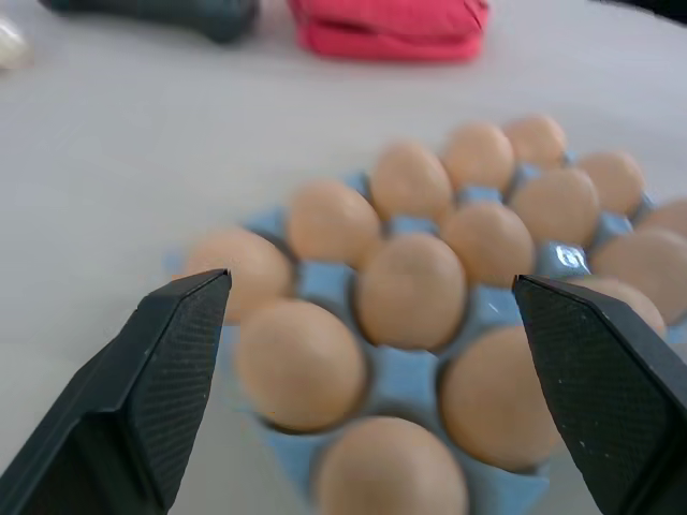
**What's the camera's distance to the corner eggs near (x=297, y=363)?
A: 5.6 centimeters B: 2.7 centimeters C: 1.3 centimeters D: 11.5 centimeters**
D

**Estimate depth: the spot at (x=335, y=200).
A: 16.2 centimeters B: 29.3 centimeters**
A

**As seen in the photo, which lies farther from the camera: the spot at (x=579, y=441) or the spot at (x=501, y=401)?
A: the spot at (x=501, y=401) B: the spot at (x=579, y=441)**
A

**Checking: how far is the spot at (x=155, y=461) from my camera right now?
A: 15.7 centimeters B: 6.2 centimeters C: 9.9 centimeters**
B

**At what distance from the camera does the spot at (x=291, y=256) appear?
A: 32.1 centimeters B: 16.2 centimeters C: 63.6 centimeters**
B

